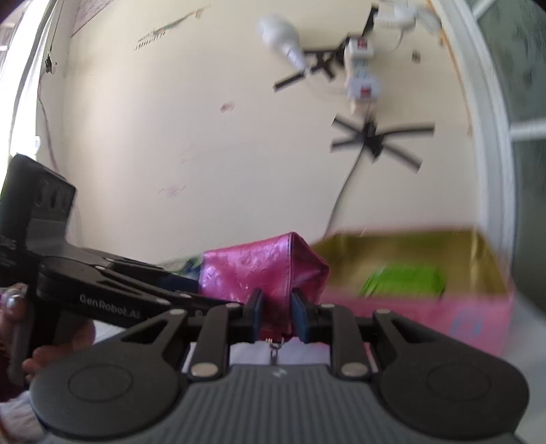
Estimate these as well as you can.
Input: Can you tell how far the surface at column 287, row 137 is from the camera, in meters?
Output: 0.518 meters, roughly.
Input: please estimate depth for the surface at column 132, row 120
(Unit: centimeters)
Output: Looks like 60.6 centimeters.
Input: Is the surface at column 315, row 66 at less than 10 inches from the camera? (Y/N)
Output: N
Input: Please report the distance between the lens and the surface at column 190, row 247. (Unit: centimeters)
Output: Estimated at 63.5 centimeters.
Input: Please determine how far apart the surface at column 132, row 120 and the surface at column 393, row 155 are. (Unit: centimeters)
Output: Close to 70.5 centimeters.
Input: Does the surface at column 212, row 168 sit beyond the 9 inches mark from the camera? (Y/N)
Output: Y
